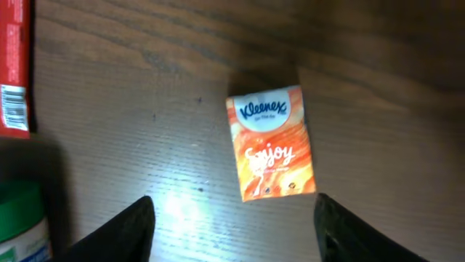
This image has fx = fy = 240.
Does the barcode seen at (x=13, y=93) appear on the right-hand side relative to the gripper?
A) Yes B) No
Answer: B
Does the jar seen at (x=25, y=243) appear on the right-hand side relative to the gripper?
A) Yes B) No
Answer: B
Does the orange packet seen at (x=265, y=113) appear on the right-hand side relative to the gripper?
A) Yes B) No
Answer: A
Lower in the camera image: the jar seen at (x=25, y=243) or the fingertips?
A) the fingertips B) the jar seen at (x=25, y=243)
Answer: B
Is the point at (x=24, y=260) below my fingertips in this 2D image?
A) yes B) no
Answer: A
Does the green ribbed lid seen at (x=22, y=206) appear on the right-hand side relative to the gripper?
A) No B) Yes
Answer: A
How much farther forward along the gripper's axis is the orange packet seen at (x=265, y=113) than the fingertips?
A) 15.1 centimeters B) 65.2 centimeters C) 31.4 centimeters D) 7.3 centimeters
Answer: D
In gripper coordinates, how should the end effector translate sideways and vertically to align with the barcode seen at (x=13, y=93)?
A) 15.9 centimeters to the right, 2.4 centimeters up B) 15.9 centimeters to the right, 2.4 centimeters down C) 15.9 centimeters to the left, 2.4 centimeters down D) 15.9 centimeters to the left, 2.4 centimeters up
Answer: D
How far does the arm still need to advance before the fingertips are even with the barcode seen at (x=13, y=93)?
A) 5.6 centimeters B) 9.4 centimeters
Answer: B
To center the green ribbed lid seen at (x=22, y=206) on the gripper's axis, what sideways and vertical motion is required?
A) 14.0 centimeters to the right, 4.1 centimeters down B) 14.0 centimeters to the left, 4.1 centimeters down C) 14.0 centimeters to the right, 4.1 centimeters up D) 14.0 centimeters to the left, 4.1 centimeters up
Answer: B
